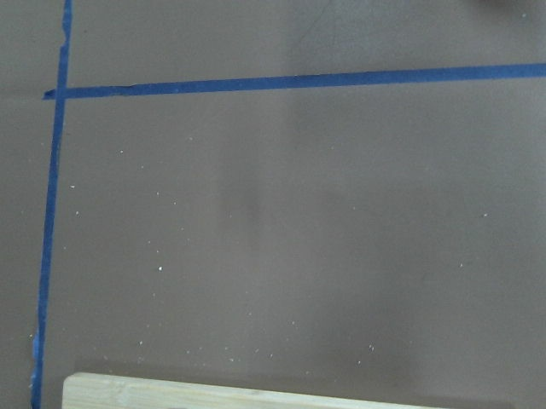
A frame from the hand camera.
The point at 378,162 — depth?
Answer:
approximately 11.7 inches
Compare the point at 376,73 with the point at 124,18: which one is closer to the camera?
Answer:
the point at 376,73
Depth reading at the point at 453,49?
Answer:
approximately 11.6 inches
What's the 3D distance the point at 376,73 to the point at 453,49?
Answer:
approximately 2.3 inches
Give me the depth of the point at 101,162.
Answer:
approximately 13.5 inches
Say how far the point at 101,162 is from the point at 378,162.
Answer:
approximately 9.2 inches
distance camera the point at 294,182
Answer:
approximately 12.1 inches
